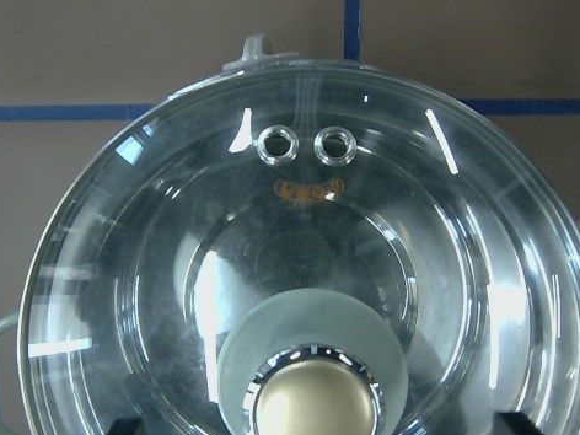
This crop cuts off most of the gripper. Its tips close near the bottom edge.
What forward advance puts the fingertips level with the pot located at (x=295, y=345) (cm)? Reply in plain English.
Around 3.0 cm forward.
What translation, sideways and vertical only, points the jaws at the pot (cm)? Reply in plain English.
0.4 cm to the left and 1.3 cm up.
